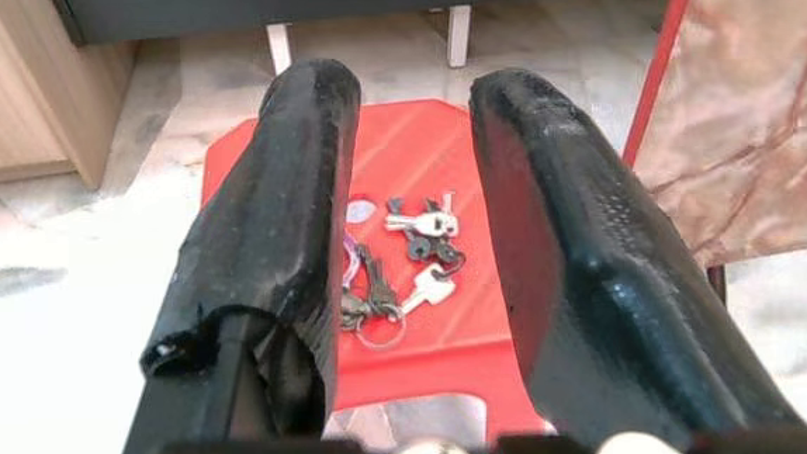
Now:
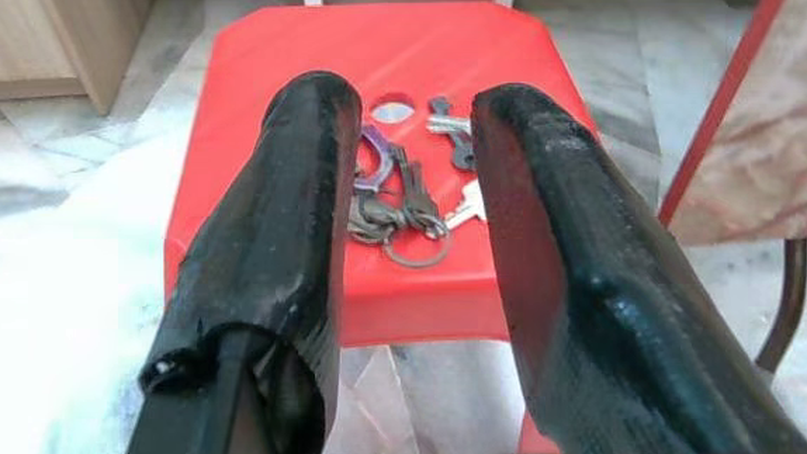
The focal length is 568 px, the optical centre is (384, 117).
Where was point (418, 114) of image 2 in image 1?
[378, 213]
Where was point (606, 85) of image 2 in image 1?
hidden
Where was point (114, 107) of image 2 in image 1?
[103, 181]
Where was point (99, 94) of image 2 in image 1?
[88, 171]
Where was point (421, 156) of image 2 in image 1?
[381, 252]
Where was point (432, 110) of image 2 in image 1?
[389, 209]
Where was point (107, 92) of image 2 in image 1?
[96, 167]
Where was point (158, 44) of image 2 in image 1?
[139, 115]
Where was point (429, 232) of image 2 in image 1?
[391, 317]
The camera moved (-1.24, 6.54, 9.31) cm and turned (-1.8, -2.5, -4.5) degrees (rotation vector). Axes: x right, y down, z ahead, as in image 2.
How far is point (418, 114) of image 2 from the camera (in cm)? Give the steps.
Match in image 1: (378, 213)
Lens distortion: small
With the camera's turn undone = (378, 213) rotated by (1.8, 2.5, 4.5) degrees = (396, 195)
Shift in y = 195 - 114 = 81 px
Pixels from centre = 195 - 117 = 78 px
Depth = (focal length * move down - pixels from centre * move ahead) / shift = (568 * 6.54 - 78 * 9.31) / 81 = (3714.72 - 726.18) / 81 = 2988.54 / 81 = 36.9 cm
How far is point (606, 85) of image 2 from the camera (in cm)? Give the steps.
Match in image 1: hidden, so can't triangulate
Estimated depth ~ 105.7 cm
